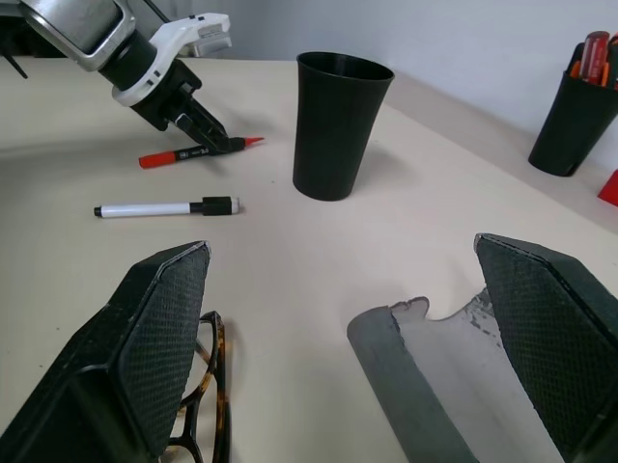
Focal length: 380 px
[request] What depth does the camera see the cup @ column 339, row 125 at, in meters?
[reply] 0.306
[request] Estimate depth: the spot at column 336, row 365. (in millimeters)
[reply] 218
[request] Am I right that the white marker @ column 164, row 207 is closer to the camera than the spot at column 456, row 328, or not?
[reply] no
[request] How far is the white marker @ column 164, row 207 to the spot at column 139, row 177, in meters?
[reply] 0.066
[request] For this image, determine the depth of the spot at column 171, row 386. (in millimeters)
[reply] 74
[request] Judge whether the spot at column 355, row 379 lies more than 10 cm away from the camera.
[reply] yes
